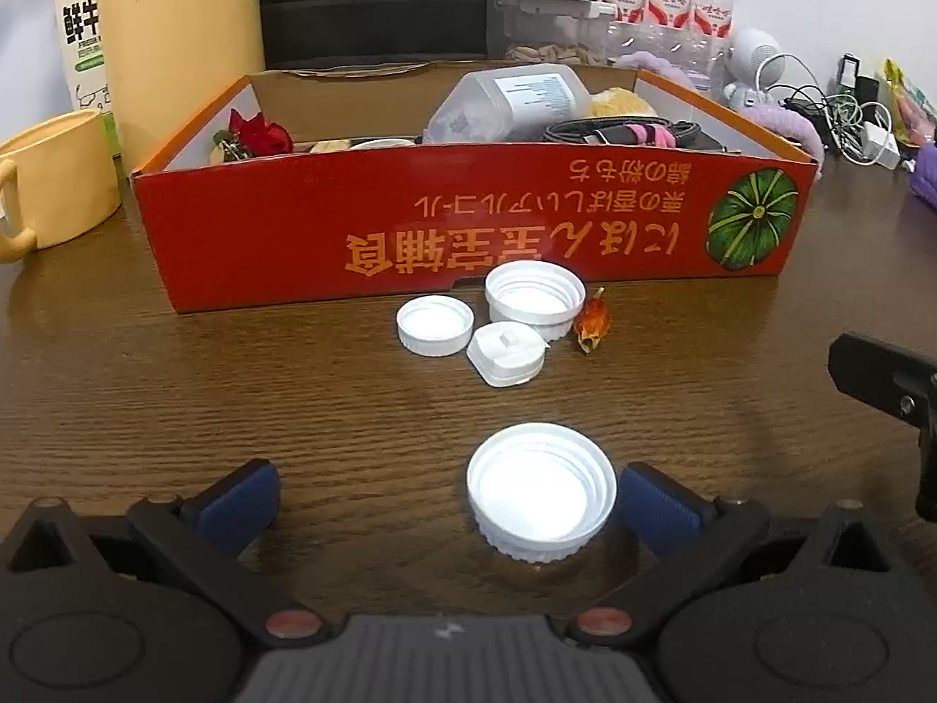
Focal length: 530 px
1. Would the white bottle cap located at x=436, y=326 make it through a 4 centimeters-wide passage? Answer yes or no.
Yes.
2. The red cardboard box located at x=424, y=217 and the red artificial flower located at x=262, y=136: which one is nearer to the camera? Tell me briefly.
The red cardboard box is the nearer one.
3. What's nearer the camera in this picture, the white bottle cap located at x=436, y=326 or the yellow mug located at x=53, y=178? Tell me briefly.
It's the white bottle cap.
4. At what distance from the camera does the small orange scrap located at x=590, y=323 appear in cm? Tell me briefly.
I'd estimate 20.5 centimeters.
